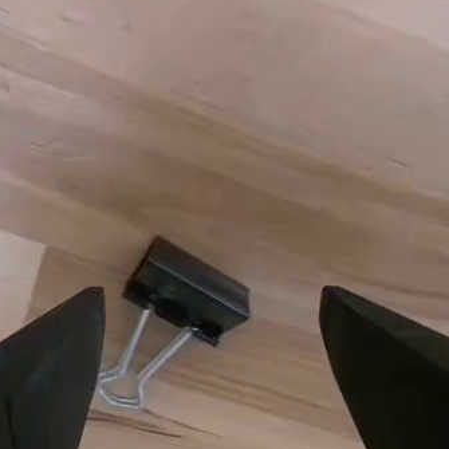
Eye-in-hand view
- What depth would a depth sensor at the camera report for the binder clip?
- About 126 mm.
- aim check on the binder clip, tolerance 30 mm
- Yes.
